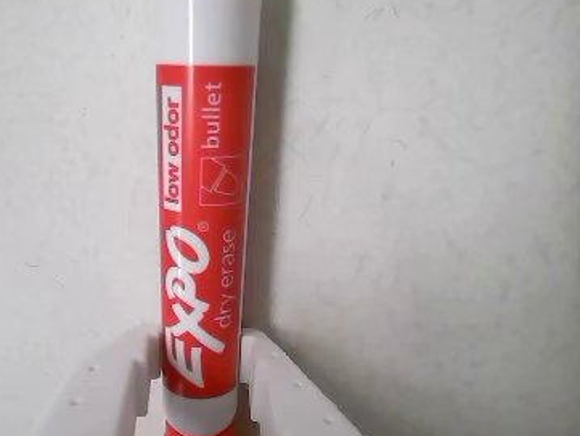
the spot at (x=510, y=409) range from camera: 5 inches
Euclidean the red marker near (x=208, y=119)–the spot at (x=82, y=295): 2 inches
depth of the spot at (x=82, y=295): 5 inches
